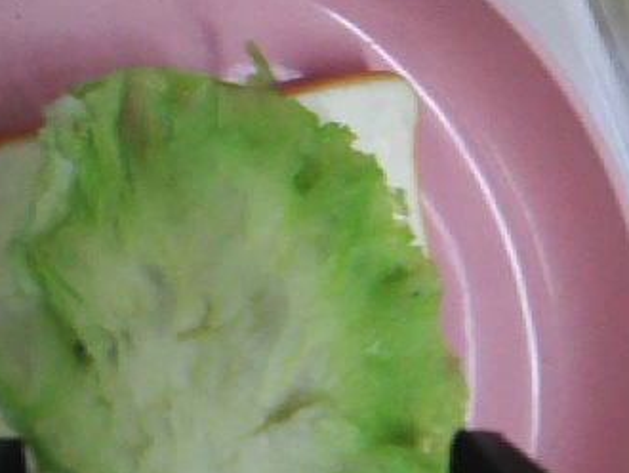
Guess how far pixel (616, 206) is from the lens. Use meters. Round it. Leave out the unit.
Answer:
0.22
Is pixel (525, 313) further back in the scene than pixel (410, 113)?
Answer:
Yes.
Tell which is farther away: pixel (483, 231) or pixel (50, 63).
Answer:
pixel (483, 231)
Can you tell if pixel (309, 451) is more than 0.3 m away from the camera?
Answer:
No.
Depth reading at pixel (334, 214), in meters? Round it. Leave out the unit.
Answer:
0.17
